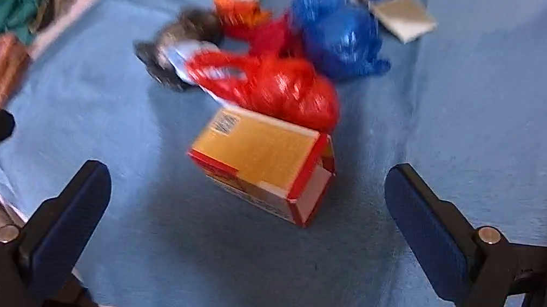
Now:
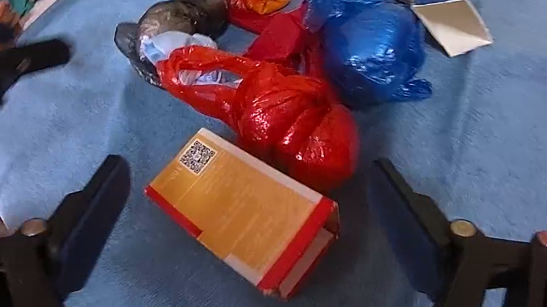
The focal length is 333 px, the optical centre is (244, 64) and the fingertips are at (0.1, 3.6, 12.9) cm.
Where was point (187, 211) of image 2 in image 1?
[225, 159]
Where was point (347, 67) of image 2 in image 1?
[324, 53]
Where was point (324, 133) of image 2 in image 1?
[315, 95]
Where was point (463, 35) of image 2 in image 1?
[412, 23]
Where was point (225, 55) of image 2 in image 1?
[231, 55]
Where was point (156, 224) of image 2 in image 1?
[191, 186]
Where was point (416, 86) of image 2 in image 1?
[378, 64]
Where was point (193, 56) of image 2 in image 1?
[208, 56]
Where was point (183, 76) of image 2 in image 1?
[202, 71]
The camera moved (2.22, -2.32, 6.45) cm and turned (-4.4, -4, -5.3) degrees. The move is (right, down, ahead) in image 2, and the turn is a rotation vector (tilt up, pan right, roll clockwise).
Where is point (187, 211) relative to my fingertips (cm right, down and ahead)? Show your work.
In image 1: (225, 159)
Lens distortion: too large to triangulate
Depth by eye ≈ 11.9 cm
Right of the camera ≈ -2.2 cm
Down from the camera ≈ 5.7 cm
From the fingertips = (right, down, depth) - fingertips = (-2.2, 5.7, 11.9) - (0.1, 3.6, 12.9) = (-2.3, 2.1, -1.0) cm
Between the fingers? maybe
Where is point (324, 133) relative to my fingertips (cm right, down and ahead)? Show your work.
In image 1: (315, 95)
Lens distortion: small
Corrected for the turn = (315, 95) rotated by (4.4, 4, 5.3) degrees = (337, 77)
Disparity in y = 77 - 133 = -56 px
Pixels from centre = 77 - 64 = 13 px
Depth = (focal length * move down - pixels from centre * move ahead) / disparity = (333 * (-2.32) - 13 * 6.45) / (-56) = (-772.56 - 83.85) / (-56) = -856.41 / (-56) = 15.3 cm
Right of the camera ≈ 3.8 cm
Down from the camera ≈ 3.3 cm
From the fingertips = (right, down, depth) - fingertips = (3.8, 3.3, 15.3) - (0.1, 3.6, 12.9) = (3.7, -0.3, 2.4) cm
Between the fingers? no
